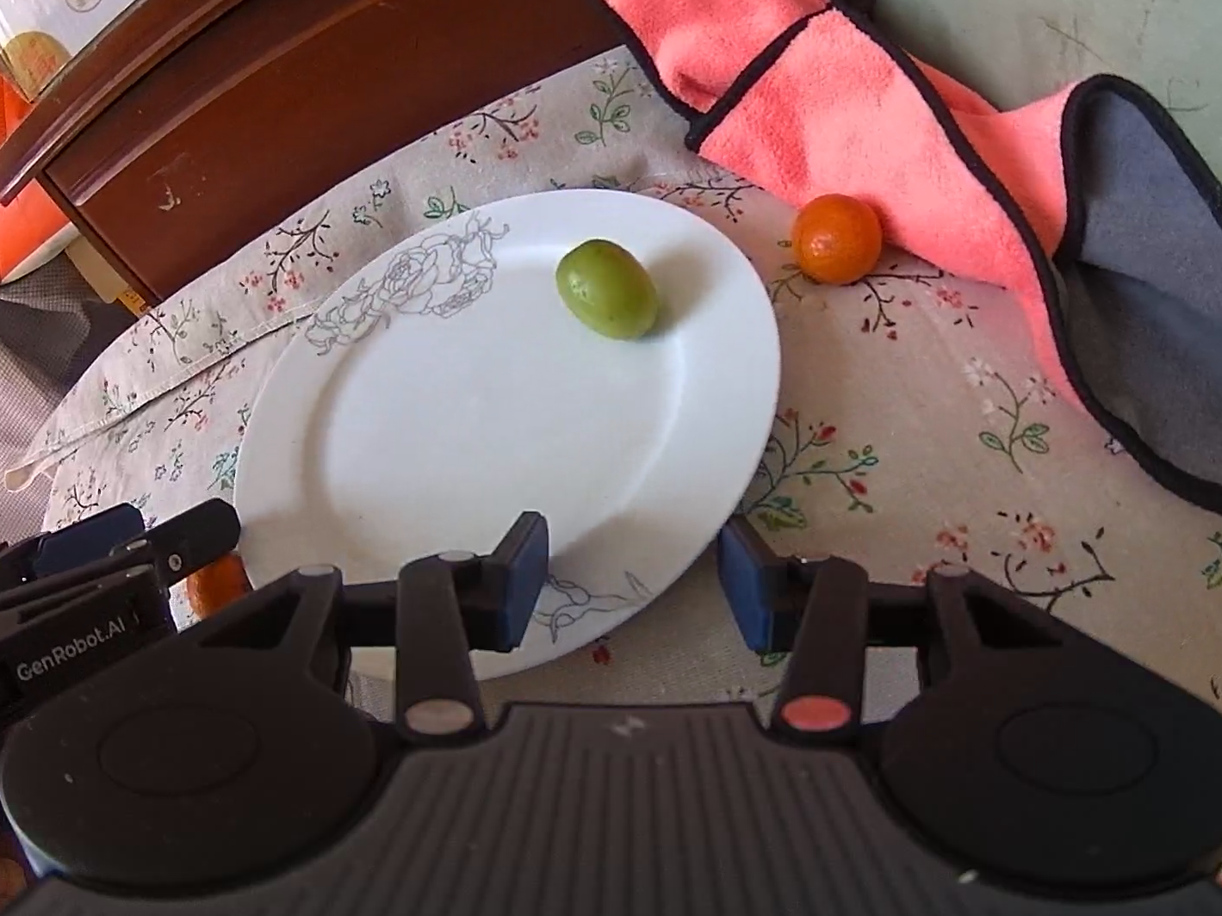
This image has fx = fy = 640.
Distance of the pink mitt near column 1077, row 201 from the lens, in centimetres?
Answer:
16.3 centimeters.
Does a 2 centimeters opening suffice to grasp the green fruit near column 604, row 286 across its width? Write 1 for yes and 0 for no.
Answer:
0
